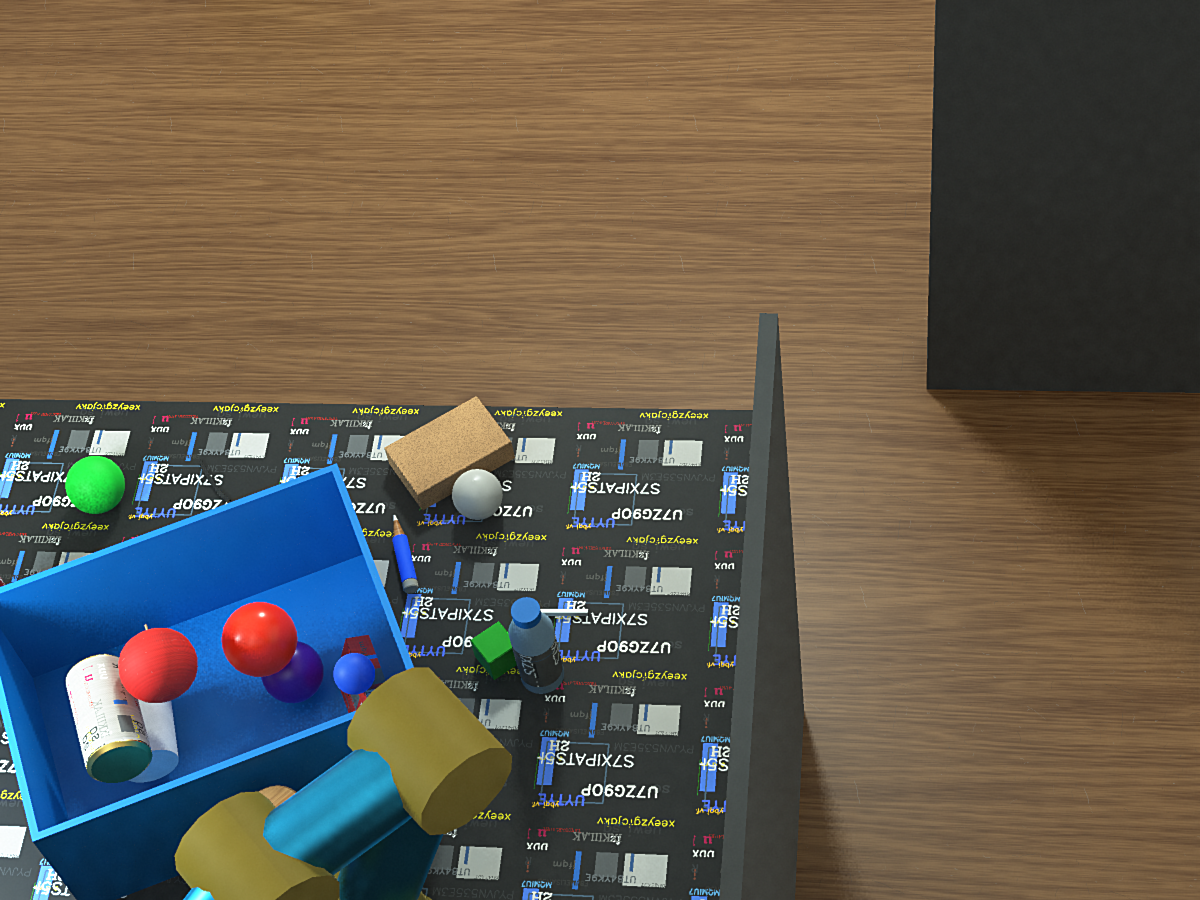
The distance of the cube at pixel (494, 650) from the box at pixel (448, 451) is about 0.9 feet.
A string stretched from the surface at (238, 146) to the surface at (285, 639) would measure 5.9 feet.
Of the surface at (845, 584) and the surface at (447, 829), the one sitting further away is the surface at (845, 584).
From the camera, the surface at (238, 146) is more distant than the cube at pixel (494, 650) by 5.1 feet.
